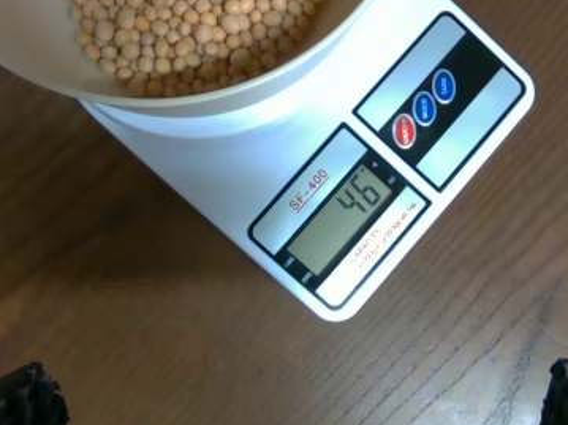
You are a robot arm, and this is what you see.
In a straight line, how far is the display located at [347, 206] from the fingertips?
14.9 centimetres

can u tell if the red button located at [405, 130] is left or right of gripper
Right

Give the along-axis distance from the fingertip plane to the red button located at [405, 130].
16.5 centimetres

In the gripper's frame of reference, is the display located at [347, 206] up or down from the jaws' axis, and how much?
2.6 centimetres down

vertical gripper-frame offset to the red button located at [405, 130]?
0.4 centimetres up

